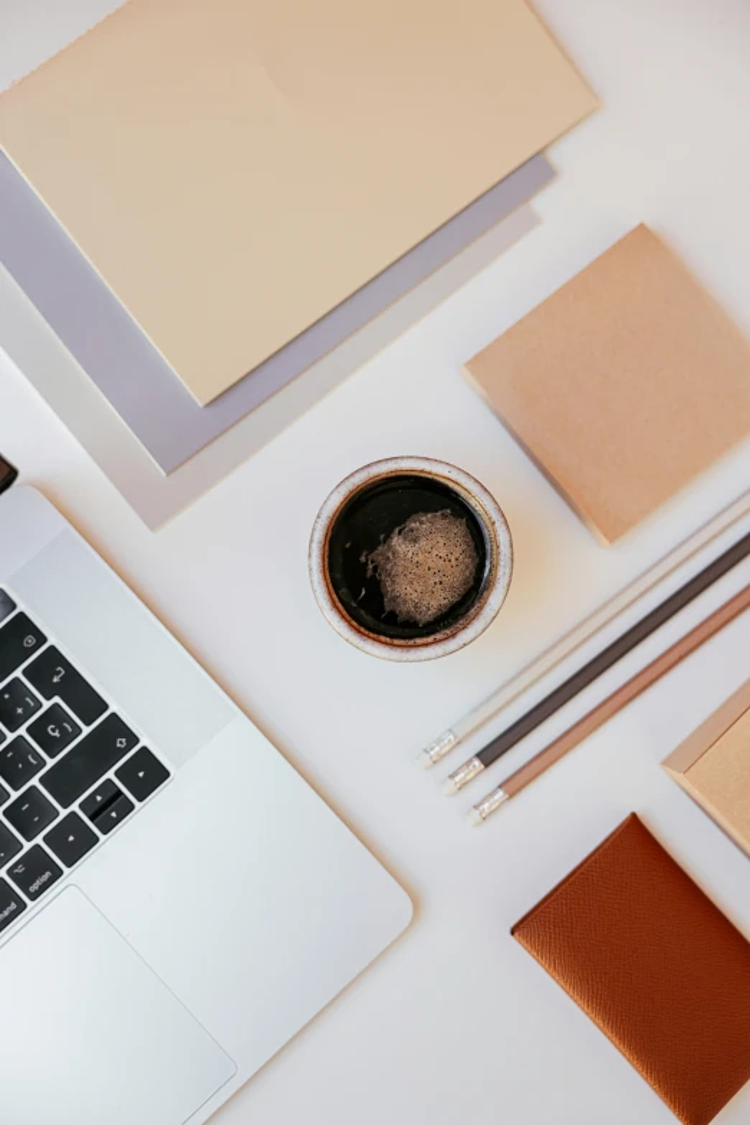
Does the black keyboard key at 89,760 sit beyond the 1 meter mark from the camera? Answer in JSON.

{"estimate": false}

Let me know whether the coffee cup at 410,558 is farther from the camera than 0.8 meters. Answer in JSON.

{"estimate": false}

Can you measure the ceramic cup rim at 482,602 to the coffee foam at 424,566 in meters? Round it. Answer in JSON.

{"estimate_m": 0.03}

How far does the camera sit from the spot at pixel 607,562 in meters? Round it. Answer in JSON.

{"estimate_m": 0.53}

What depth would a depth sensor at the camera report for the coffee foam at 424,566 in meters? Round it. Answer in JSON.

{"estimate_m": 0.49}

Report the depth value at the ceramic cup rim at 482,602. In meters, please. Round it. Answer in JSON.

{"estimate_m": 0.47}

